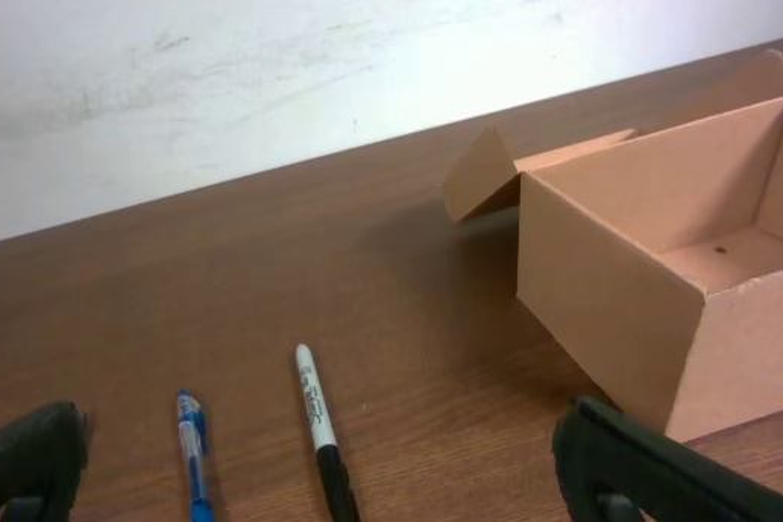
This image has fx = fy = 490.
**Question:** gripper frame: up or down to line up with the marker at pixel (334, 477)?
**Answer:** down

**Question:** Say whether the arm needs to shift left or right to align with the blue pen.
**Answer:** left

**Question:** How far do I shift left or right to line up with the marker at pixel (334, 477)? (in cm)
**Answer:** right 0.6

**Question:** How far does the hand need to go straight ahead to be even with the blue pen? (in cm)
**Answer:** 16.7

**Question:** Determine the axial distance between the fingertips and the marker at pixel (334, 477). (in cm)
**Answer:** 10.8

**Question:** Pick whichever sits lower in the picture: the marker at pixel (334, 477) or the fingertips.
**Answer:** the marker at pixel (334, 477)

